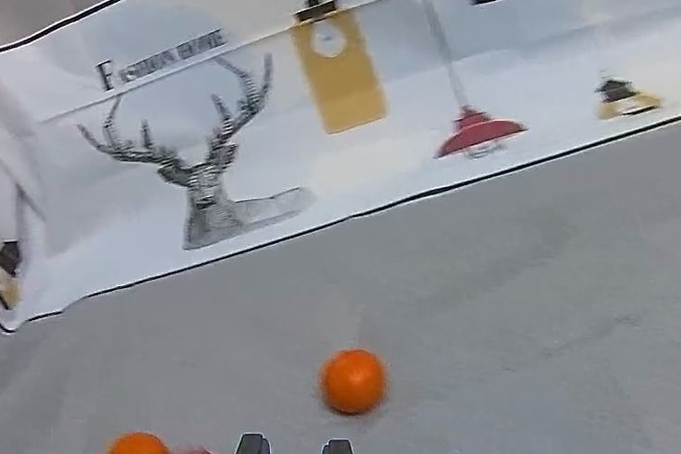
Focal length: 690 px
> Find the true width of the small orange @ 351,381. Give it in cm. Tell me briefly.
About 3.7 centimeters, judging by the image.
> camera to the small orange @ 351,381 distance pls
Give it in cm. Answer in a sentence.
That's 38.1 centimeters.
